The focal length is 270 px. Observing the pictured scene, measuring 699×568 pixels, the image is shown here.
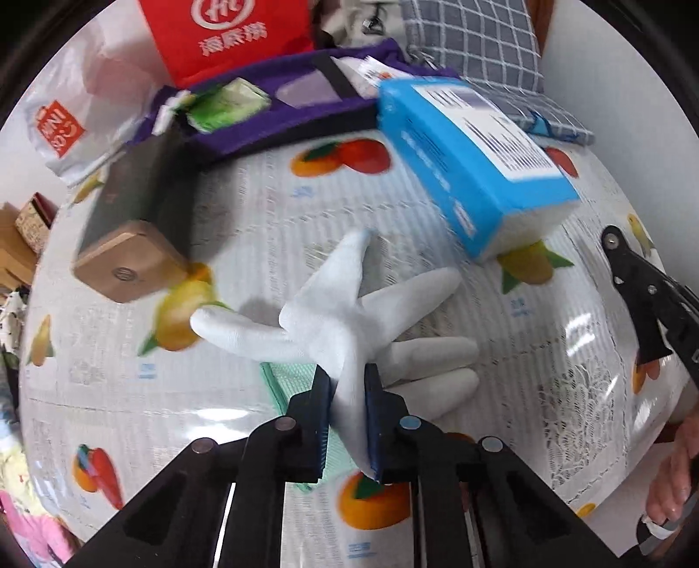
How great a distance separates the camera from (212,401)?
13.6 centimetres

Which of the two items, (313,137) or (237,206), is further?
(313,137)

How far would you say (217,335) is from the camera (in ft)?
0.418

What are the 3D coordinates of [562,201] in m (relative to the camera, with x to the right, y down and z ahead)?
(0.130, -0.062, 0.114)

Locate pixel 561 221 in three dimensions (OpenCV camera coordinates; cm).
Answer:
(15.3, -5.8, 13.8)

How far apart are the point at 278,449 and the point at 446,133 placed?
0.176 meters

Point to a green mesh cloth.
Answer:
(284, 380)

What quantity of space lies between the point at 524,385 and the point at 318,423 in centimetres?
12.9

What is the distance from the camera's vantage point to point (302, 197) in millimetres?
187

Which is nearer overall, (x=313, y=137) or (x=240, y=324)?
(x=240, y=324)

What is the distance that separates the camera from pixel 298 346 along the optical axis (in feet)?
0.399

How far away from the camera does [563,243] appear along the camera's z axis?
16.6cm

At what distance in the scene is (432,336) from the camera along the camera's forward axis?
0.144 metres

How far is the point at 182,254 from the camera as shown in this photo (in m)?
0.157

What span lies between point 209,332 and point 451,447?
12.3 centimetres

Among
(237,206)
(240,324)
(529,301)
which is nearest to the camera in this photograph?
(240,324)

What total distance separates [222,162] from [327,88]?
5.85 inches

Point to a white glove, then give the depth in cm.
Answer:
(345,315), 12.5 cm

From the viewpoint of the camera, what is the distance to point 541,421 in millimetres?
121
